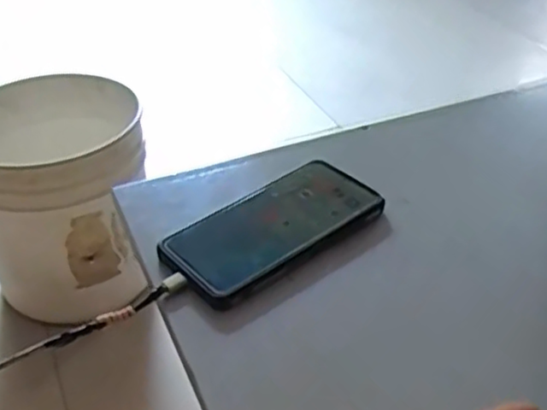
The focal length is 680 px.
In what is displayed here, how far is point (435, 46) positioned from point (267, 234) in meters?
2.026

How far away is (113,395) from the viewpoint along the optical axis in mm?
1064

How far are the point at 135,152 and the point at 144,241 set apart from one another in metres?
0.610

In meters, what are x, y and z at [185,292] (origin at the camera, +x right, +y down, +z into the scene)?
(-0.062, 0.061, 0.470)

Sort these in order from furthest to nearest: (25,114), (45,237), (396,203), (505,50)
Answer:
1. (505,50)
2. (25,114)
3. (45,237)
4. (396,203)

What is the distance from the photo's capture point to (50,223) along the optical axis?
3.485 feet

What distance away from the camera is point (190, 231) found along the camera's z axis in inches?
20.26

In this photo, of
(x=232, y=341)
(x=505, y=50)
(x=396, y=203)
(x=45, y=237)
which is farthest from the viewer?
(x=505, y=50)

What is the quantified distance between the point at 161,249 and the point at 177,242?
1.3 cm

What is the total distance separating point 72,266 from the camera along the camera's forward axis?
3.694 ft

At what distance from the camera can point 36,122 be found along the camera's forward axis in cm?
122.0

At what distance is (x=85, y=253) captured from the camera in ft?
3.677

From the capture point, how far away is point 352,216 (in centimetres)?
52.9

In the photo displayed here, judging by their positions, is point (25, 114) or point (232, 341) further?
point (25, 114)

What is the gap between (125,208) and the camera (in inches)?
21.18

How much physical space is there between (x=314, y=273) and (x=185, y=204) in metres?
0.125

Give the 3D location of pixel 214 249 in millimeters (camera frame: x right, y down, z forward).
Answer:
(-43, 32, 488)

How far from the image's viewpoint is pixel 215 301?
45.8cm

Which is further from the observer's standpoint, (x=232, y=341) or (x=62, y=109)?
(x=62, y=109)

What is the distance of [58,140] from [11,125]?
10.4cm

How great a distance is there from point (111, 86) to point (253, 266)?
0.897 m

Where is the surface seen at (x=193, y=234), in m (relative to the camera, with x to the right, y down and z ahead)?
(-0.060, 0.022, 0.510)

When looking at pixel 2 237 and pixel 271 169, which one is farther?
pixel 2 237
